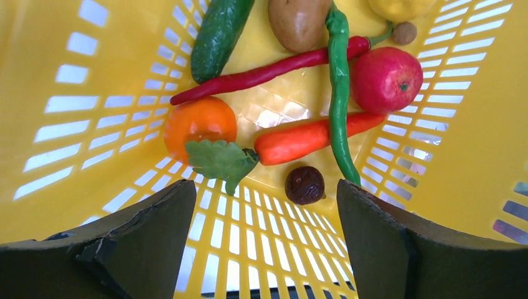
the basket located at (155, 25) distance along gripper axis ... 11cm
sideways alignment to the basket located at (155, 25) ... 8cm left
